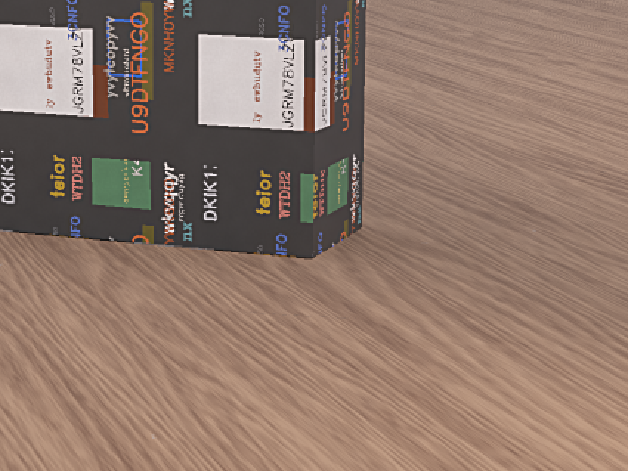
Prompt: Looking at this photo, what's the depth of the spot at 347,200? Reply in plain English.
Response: I'd estimate 80.3 cm.

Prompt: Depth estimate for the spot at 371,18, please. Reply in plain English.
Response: I'd estimate 159.4 cm.

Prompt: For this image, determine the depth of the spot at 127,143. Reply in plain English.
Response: 78.4 cm, roughly.

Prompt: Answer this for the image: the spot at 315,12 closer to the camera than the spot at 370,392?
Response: No

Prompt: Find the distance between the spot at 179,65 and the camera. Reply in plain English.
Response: Its depth is about 77.1 cm.

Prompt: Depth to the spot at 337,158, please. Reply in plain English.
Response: Roughly 78.7 cm from the viewpoint.

